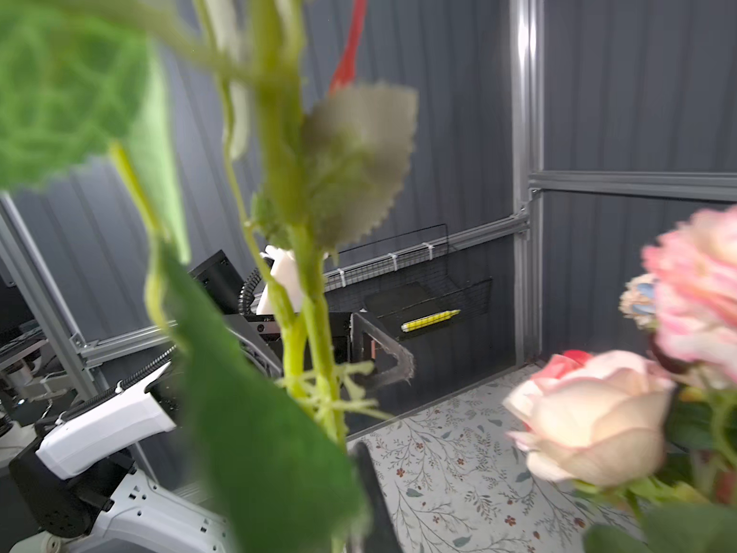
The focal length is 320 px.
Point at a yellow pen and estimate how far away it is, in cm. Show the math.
Location: (430, 320)
Edge pixels: (401, 329), (460, 311)
Apparent size = sqrt((460 - 401)^2 + (329 - 311)^2) = 62 px
Physical size: about 12.8 cm
Depth = focal length * physical size / apparent size = 320 * 12.8 / 62 = 66.1 cm
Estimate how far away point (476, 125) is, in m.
0.712
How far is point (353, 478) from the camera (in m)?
0.077
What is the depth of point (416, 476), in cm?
65.8
